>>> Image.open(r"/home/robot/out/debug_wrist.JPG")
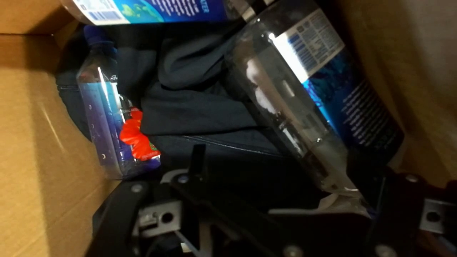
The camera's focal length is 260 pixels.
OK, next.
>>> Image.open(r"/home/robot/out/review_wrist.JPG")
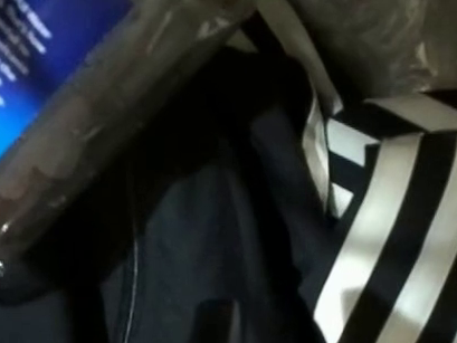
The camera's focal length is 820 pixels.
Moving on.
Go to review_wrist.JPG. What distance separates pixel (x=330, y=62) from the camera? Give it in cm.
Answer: 27.4 centimeters
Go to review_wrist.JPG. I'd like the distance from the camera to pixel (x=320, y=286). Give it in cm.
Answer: 22.0 centimeters
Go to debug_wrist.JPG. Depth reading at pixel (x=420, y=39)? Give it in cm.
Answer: 10.9 centimeters
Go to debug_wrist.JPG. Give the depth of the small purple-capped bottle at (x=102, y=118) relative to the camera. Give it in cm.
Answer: 28.8 centimeters
